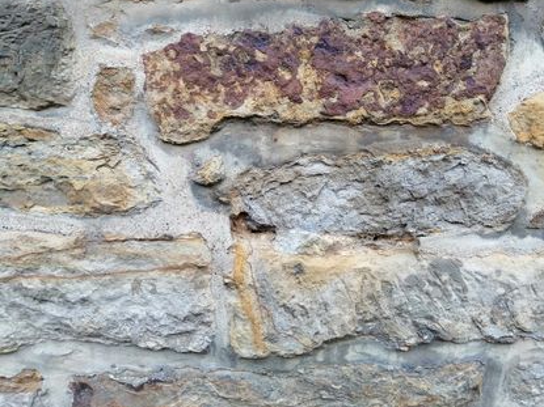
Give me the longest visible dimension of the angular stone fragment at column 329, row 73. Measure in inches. 16.1 inches
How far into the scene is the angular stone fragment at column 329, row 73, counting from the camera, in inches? 46.7 inches
